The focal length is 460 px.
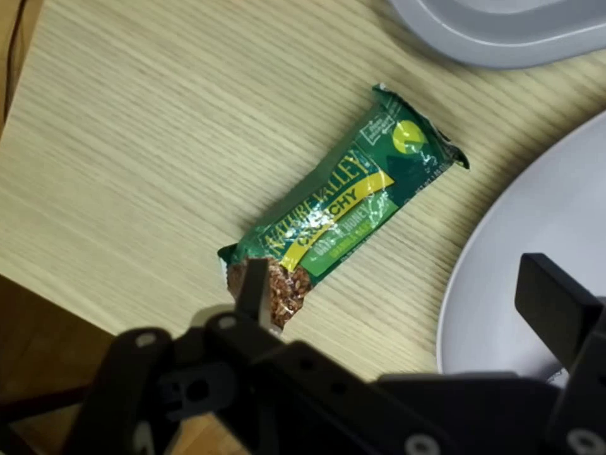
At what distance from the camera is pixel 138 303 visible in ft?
0.903

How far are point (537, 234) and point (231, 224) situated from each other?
0.501ft

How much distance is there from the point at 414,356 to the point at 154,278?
0.506 feet

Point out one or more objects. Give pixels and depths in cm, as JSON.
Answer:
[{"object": "green granola bar", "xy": [334, 206], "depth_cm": 21.2}, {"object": "plate", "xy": [594, 215], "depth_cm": 21.5}]

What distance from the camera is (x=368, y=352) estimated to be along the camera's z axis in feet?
0.867

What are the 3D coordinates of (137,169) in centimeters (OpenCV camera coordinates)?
(-8.7, -3.1, 24.4)

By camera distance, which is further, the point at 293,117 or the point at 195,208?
the point at 195,208

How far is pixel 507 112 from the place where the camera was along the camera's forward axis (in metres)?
0.208

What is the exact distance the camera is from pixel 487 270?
23.0 centimetres

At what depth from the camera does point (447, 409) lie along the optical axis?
0.292 feet

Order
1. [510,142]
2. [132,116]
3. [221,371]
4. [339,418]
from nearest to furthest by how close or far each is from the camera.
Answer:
[339,418], [221,371], [510,142], [132,116]

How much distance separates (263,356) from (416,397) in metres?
0.032

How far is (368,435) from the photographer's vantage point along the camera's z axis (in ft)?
0.239

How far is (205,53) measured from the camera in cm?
21.7

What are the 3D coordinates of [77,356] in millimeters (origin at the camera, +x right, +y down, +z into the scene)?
(-647, 370, 1337)

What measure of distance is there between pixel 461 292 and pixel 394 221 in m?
0.050

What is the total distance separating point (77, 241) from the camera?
0.872ft

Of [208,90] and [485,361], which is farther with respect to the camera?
[485,361]
